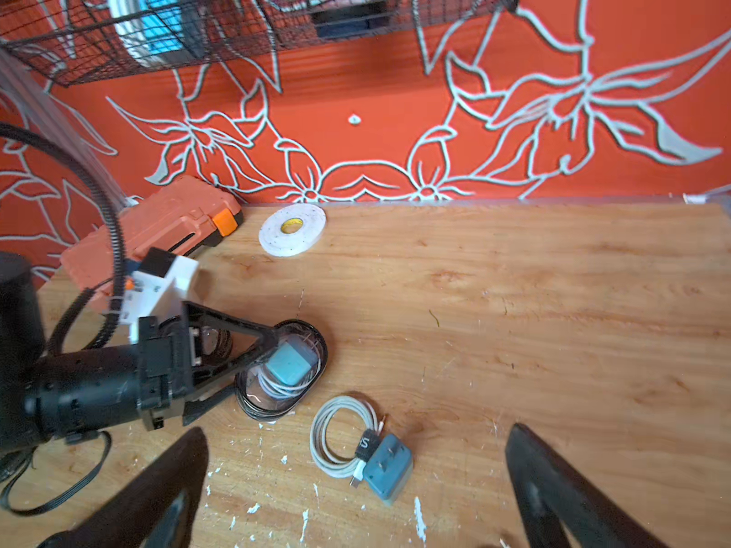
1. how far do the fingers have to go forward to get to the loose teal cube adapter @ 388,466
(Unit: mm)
Close to 97 millimetres.
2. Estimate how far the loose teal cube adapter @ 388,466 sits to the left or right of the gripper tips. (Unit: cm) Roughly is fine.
2 centimetres to the right, approximately.
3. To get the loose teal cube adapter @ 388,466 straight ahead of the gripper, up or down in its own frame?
It's down in the gripper's frame.
